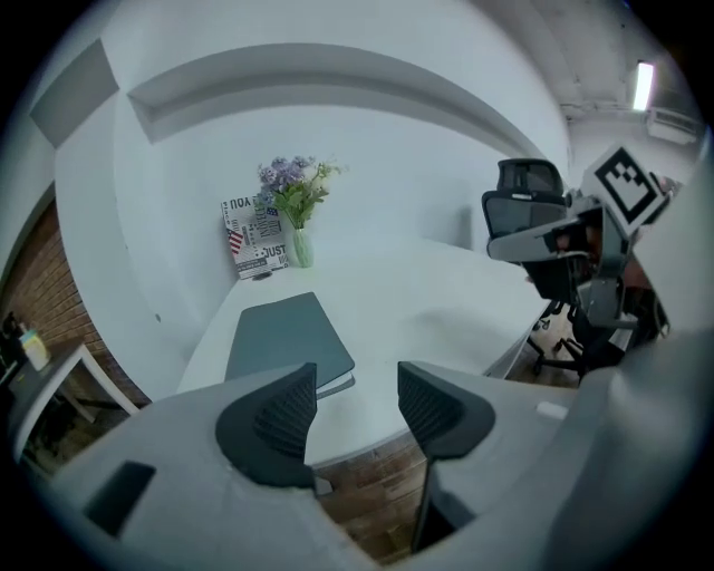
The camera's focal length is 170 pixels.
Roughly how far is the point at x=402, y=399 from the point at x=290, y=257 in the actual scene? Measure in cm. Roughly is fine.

56

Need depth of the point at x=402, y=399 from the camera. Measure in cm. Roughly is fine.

9

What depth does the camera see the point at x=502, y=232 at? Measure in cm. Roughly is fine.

73

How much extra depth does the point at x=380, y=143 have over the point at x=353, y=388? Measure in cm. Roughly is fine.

39

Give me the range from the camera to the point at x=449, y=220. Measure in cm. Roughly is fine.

82

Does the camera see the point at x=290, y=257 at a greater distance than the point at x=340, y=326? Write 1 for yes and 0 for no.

1

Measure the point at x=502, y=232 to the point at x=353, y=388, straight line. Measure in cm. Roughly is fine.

105

